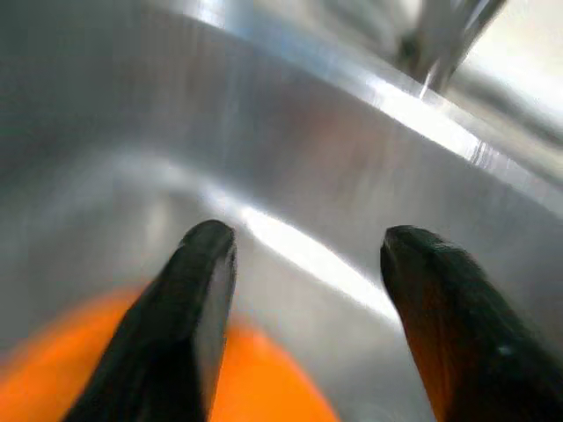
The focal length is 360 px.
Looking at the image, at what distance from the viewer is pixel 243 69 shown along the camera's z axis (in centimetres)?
26.8

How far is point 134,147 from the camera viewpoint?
311mm

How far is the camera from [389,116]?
264 mm

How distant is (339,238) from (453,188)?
11.2 centimetres

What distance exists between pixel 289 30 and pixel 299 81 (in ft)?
0.12

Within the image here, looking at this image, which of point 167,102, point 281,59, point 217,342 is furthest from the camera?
point 167,102

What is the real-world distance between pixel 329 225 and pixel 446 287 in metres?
0.27

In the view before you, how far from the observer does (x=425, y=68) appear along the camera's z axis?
0.832 ft

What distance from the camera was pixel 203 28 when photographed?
0.834 ft

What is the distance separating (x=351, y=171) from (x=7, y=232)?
0.27 m

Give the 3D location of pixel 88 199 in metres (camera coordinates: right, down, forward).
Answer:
(-0.163, -0.004, 0.297)

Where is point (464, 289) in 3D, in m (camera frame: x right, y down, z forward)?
(0.035, 0.016, 0.065)

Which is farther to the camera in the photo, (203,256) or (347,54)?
(347,54)

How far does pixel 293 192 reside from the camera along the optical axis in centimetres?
32.4

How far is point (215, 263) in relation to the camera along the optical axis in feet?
0.25

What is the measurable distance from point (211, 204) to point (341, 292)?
0.15 m

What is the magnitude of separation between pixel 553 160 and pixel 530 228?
7.4 cm

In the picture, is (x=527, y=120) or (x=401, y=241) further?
(x=527, y=120)

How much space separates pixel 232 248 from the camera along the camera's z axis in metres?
0.10

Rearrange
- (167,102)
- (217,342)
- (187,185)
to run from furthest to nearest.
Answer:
(187,185), (167,102), (217,342)

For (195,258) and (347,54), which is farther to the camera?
(347,54)

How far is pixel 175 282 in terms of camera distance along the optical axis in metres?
0.07

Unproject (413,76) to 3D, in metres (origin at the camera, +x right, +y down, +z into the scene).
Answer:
(0.102, -0.099, 0.267)
